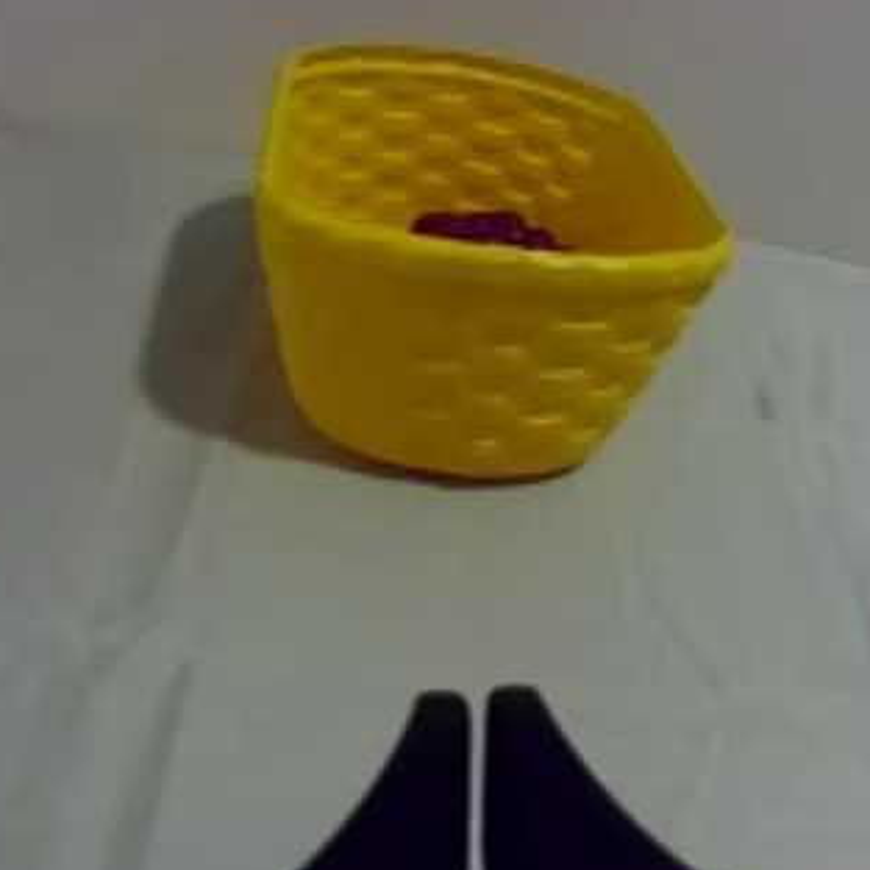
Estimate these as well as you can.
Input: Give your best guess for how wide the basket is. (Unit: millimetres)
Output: 170
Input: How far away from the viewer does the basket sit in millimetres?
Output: 394
